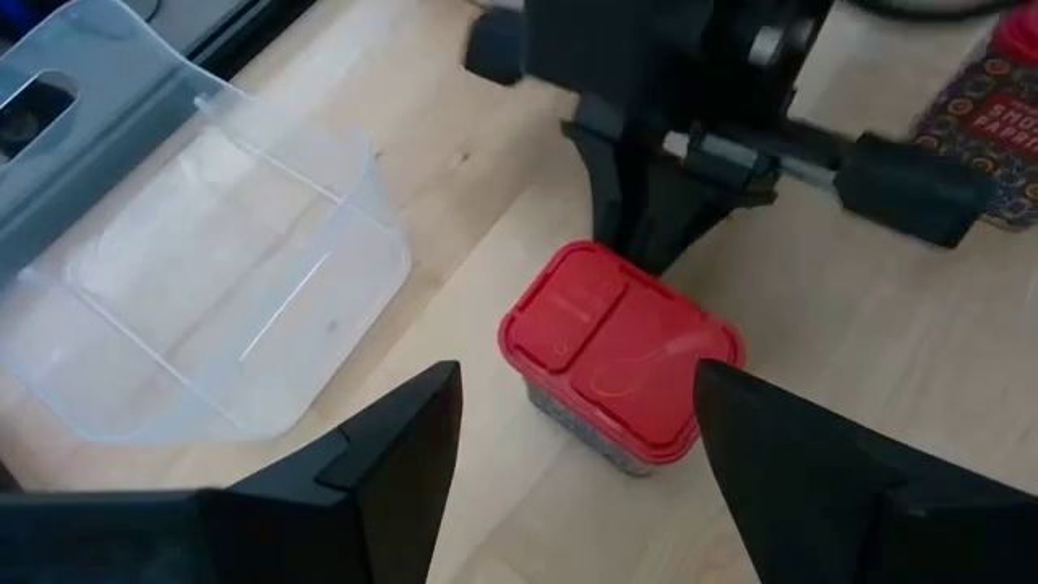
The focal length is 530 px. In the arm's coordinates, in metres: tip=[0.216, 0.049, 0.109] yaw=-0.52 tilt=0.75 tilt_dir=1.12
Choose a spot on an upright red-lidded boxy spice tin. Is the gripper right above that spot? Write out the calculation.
Upright red-lidded boxy spice tin: at (618, 377)
Where the gripper would land: (571, 422)
Offset right in the image ≈ 0.014 m
Offset up in the image ≈ 0.012 m
Image right, in the arm's axes = (cos(yaw), sin(yaw)) = (cos(-0.52), sin(-0.52)) = (0.868, -0.497)
Image up, in the arm's axes = (-sin(yaw), cos(yaw)) = (0.497, 0.868)
Move = offset right · image right + offset up · image up = 0.014 · (0.868, -0.497) + 0.012 · (0.497, 0.868) = (0.018, 0.003) m
Target = tip + move = (0.216, 0.049) + (0.018, 0.003) = (0.234, 0.052) m
Distance to move = √(0.018² + 0.003²) = 0.018 m
Lined up (within 0.02 m)? 0.018 < 0.02, so yes
